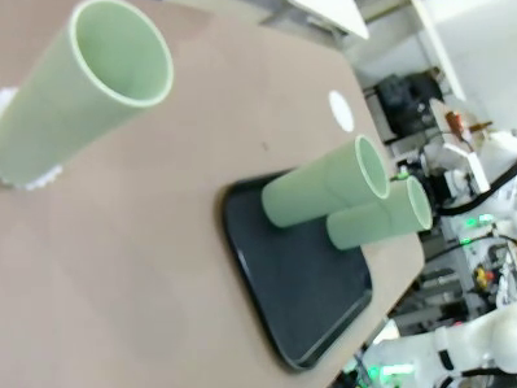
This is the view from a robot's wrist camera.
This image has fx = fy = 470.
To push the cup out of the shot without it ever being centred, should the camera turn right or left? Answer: left
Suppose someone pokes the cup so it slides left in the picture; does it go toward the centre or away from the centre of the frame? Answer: toward the centre
